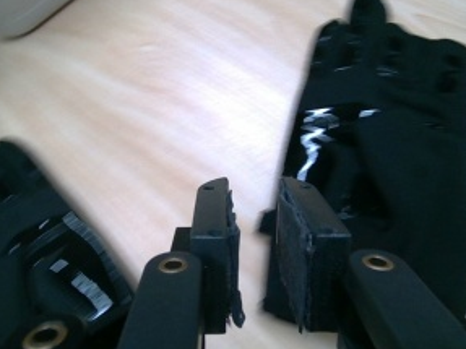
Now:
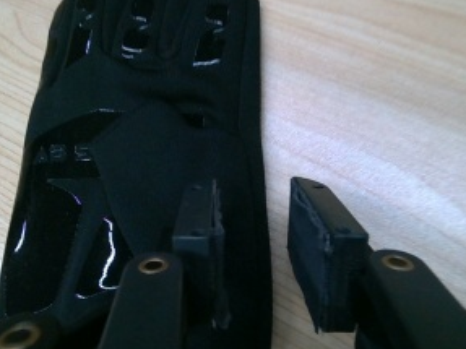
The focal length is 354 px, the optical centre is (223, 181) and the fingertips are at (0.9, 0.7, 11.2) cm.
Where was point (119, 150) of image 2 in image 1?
[375, 132]
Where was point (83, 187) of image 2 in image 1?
[341, 149]
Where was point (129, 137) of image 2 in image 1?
[383, 125]
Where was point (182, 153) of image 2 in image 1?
[423, 146]
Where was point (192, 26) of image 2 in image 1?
[433, 66]
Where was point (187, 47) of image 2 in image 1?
[430, 79]
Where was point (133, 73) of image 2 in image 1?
[390, 86]
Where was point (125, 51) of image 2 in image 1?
[383, 70]
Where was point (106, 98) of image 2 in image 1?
[368, 96]
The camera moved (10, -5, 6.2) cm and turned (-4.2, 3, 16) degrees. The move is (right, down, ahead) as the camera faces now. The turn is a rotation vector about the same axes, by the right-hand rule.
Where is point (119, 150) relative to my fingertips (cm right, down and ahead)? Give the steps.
Same point in image 1: (375, 132)
Lens distortion: small
Corrected for the turn = (375, 132) rotated by (4.2, -3, -16) degrees = (333, 69)
Shift in x = 333 − 119 = 214 px
Pixels from centre = 333 − 223 = 110 px
Depth = (focal length × move right − pixels from centre × move ahead) ÷ shift = (354 × 10 − 110 × 6.2) ÷ 214 = (3540 − 682) ÷ 214 = 2858 ÷ 214 = 13.4 cm
Right of the camera = (x − centre x) × depth ÷ focal length = (119 − 223) × 13.4 ÷ 354 = -3.9 cm
Down from the camera = (y − centre y) × depth ÷ focal length = (150 − 181) × 13.4 ÷ 354 = -1.2 cm
Offset = (right, down, depth) − fingertips = (-3.9, -1.2, 13.4) − (0.9, 0.7, 11.2) = (-4.8, -1.9, 2.2) cm
Between the fingers? no
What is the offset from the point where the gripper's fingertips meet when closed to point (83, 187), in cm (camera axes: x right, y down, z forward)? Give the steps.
Same point in image 1: (341, 149)
Lens distortion: small
Corrected for the turn = (341, 149) rotated by (4.2, -3, -16) degrees = (305, 95)
Shift in x = 305 − 83 = 222 px
Pixels from centre = 305 − 223 = 82 px
Depth = (focal length × move right − pixels from centre × move ahead) ÷ shift = (354 × 10 − 82 × 6.2) ÷ 222 = (3540 − 508.4) ÷ 222 = 3031.6 ÷ 222 = 13.7 cm
Right of the camera = (x − centre x) × depth ÷ focal length = (83 − 223) × 13.7 ÷ 354 = -5.4 cm
Down from the camera = (y − centre y) × depth ÷ focal length = (187 − 181) × 13.7 ÷ 354 = 0.2 cm
Offset = (right, down, depth) − fingertips = (-5.4, 0.2, 13.7) − (0.9, 0.7, 11.2) = (-6.3, -0.5, 2.5) cm
Between the fingers? no
